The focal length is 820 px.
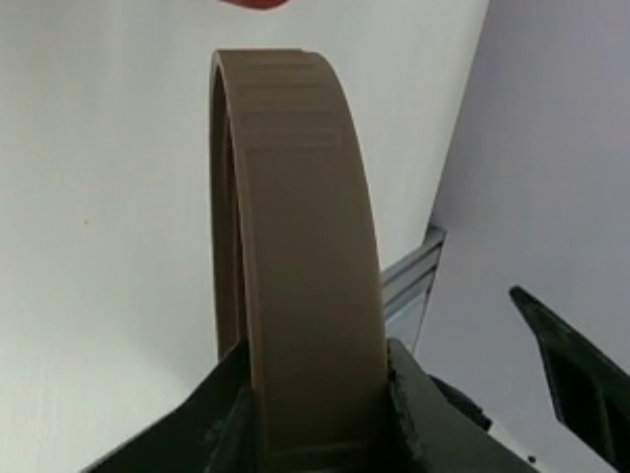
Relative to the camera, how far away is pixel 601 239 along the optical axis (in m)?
0.817

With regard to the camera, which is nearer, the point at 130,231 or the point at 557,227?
the point at 130,231

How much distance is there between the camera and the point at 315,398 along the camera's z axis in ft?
0.390

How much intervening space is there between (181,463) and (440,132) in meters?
0.711

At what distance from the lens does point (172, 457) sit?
8.9 cm

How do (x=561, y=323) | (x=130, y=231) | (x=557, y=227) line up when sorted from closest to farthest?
(x=561, y=323) < (x=130, y=231) < (x=557, y=227)

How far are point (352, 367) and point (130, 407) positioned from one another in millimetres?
379

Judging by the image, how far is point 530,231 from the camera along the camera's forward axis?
0.856 m

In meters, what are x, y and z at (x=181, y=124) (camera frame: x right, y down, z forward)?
(-0.067, -0.056, 0.412)

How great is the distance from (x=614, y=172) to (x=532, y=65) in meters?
0.131

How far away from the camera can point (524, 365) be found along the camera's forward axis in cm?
89.9

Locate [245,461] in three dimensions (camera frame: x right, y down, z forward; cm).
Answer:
(-1.0, 3.1, 11.2)

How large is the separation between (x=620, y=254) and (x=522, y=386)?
19.2 cm

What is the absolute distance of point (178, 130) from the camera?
413 millimetres

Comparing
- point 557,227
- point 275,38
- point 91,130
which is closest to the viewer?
point 91,130

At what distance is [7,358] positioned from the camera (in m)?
0.364

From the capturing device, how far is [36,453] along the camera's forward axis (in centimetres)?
40.9

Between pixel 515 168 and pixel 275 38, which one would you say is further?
pixel 515 168

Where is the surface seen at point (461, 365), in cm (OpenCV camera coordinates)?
(16.9, 14.9, 94.4)

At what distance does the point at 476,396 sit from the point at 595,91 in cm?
37.2

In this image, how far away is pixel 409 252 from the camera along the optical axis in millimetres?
828

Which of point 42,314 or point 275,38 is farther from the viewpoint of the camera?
point 275,38

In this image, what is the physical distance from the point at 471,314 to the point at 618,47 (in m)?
0.326
